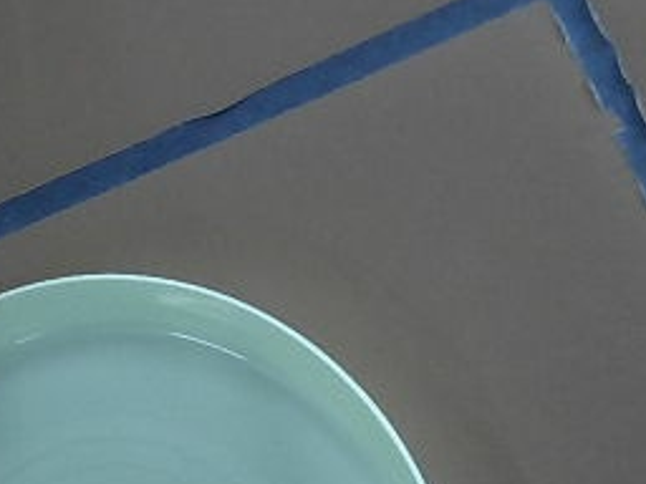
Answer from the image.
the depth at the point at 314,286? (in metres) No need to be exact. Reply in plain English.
The z-distance from the camera to the point at 314,286 is 0.32 m.

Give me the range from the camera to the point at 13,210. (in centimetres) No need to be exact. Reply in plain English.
From where the picture was taken, the point at 13,210 is about 34 cm away.

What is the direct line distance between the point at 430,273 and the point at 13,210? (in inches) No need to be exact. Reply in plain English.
The point at 430,273 and the point at 13,210 are 5 in apart.

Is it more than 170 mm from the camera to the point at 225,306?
Yes

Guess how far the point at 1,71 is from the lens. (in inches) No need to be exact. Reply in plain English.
From the viewpoint of this photo, the point at 1,71 is 14 in away.

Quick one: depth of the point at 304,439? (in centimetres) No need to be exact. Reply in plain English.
Measured from the camera, the point at 304,439 is 31 cm away.

